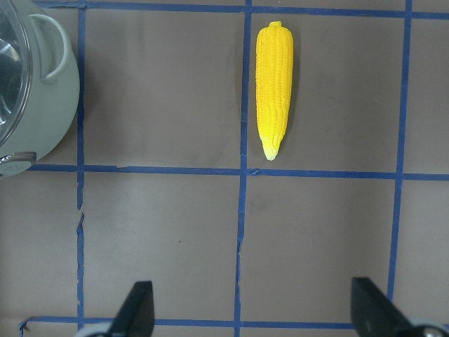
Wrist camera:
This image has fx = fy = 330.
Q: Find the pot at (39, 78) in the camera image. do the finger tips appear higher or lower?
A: In the camera image, the finger tips appear lower than the pot at (39, 78).
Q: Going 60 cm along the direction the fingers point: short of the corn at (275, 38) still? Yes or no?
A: No.
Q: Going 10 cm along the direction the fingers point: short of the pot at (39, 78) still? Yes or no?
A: Yes.
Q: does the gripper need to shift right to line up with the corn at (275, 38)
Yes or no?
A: Yes.
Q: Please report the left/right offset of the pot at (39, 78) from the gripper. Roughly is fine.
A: 22 cm left, more or less.
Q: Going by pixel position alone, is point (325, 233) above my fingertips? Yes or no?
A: Yes.
